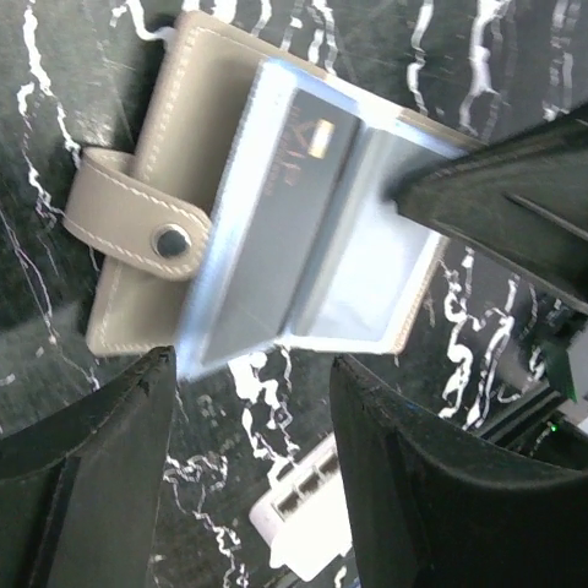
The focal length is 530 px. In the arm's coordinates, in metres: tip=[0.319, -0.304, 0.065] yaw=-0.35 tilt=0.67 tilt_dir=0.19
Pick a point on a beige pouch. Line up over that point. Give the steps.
Beige pouch: pixel (141, 263)
Going straight down, the gripper lands at: (217, 330)
Offset right in the image ≈ -0.019 m
Offset up in the image ≈ 0.027 m
Image right, in the arm's axes = (cos(yaw), sin(yaw)) = (cos(-0.35), sin(-0.35)) = (0.939, -0.343)
Image up, in the arm's axes = (-sin(yaw), cos(yaw)) = (0.343, 0.939)
Move = offset right · image right + offset up · image up = -0.019 · (0.939, -0.343) + 0.027 · (0.343, 0.939) = (-0.009, 0.032) m
New position = tip + move = (0.319, -0.304) + (-0.009, 0.032) = (0.310, -0.272) m
Distance to move = √((-0.009)² + 0.032²) = 0.033 m
Lined up before moving (within 0.02 m)? 0.033 ≥ 0.02, so no
